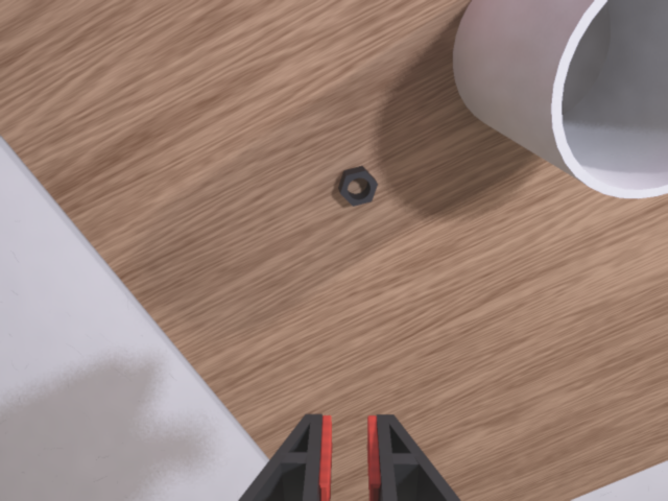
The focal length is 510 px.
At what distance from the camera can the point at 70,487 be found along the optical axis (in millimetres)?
320

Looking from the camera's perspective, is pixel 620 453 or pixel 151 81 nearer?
pixel 151 81

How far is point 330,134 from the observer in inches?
9.29

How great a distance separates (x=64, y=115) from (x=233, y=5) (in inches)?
3.39

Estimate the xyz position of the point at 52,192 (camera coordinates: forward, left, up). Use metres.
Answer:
(0.233, 0.128, 0.026)

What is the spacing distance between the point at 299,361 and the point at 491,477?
17.6cm

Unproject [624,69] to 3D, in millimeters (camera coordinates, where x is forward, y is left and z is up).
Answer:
(219, -125, 78)

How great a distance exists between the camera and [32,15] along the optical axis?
20.0 cm

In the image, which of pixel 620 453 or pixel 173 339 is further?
pixel 620 453

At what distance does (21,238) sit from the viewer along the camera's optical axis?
0.798 feet

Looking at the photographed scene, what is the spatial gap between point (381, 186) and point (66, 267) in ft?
0.528

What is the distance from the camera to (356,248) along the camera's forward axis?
265 mm

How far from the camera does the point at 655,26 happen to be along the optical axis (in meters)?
0.199

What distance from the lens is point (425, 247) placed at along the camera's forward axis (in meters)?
0.270

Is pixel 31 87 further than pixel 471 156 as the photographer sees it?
No

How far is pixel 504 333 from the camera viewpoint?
30.3cm

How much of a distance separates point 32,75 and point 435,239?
0.198m
